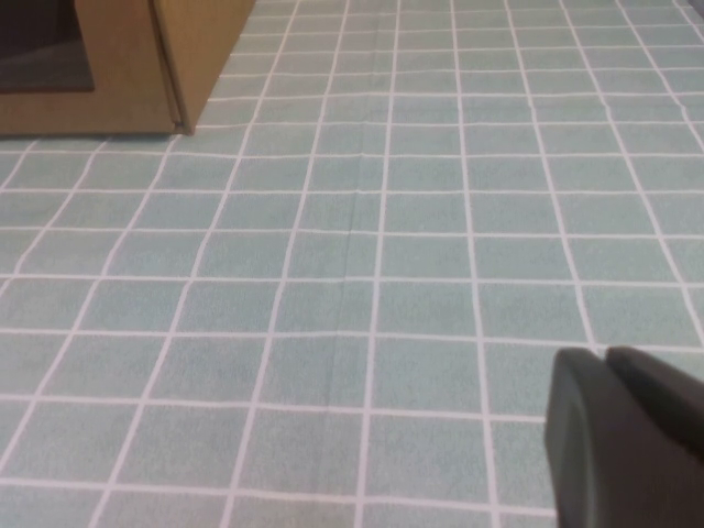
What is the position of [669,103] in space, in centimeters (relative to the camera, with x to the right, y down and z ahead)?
(20.2, -10.4, 41.6)

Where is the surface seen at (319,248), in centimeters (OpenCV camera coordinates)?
(-1.2, -1.1, 32.4)

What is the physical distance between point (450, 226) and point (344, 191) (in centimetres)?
6.3

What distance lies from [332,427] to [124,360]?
0.09m

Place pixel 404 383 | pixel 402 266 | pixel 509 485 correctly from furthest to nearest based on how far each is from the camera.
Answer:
pixel 402 266, pixel 404 383, pixel 509 485

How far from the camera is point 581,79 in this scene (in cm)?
44.6

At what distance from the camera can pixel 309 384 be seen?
0.26 metres

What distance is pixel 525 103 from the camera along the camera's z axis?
424 millimetres

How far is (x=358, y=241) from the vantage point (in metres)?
0.33

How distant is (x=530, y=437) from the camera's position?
9.31 inches

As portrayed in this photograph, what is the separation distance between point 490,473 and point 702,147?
0.837 ft

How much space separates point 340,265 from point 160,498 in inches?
5.23

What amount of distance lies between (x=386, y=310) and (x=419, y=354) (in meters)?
0.03

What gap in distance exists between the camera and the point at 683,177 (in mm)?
356

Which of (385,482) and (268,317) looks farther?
(268,317)

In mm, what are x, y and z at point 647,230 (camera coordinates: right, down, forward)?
(147, -20, 323)

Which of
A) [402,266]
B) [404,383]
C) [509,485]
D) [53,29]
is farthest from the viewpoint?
[53,29]

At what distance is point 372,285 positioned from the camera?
0.30 metres

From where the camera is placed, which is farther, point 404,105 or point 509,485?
point 404,105

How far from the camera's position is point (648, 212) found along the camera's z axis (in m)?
0.33

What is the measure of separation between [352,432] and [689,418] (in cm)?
17.1

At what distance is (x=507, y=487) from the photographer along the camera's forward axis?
22.2 cm

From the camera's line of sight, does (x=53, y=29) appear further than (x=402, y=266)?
Yes
